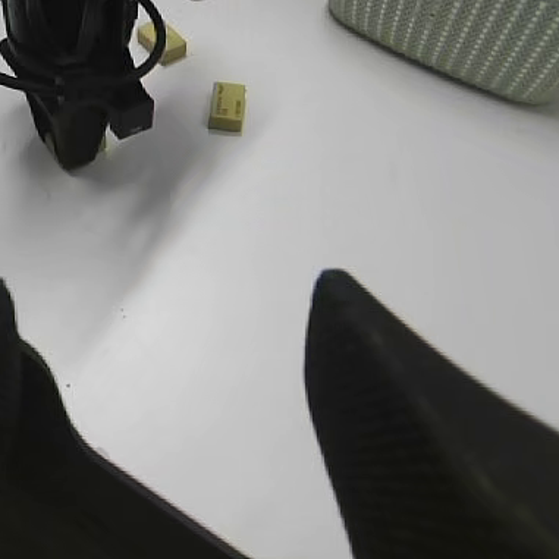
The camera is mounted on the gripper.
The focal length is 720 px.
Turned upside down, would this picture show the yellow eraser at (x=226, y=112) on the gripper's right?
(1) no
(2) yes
1
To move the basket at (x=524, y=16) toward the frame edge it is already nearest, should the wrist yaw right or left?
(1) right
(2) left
2
